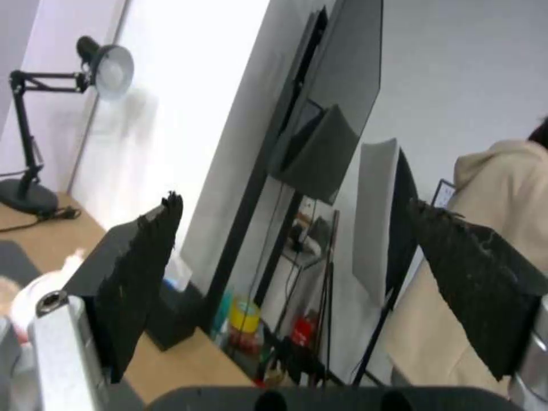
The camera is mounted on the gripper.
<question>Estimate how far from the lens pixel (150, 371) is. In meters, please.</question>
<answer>approx. 0.629 m</answer>
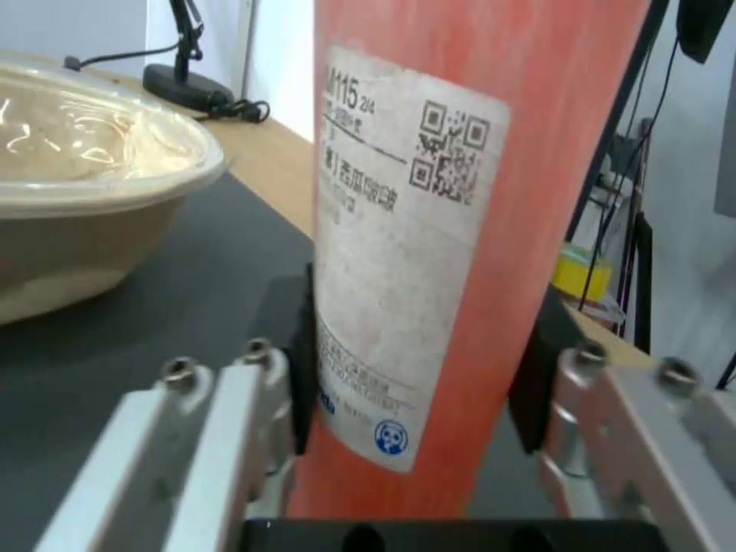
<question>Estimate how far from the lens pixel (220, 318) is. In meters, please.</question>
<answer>approx. 0.243 m</answer>
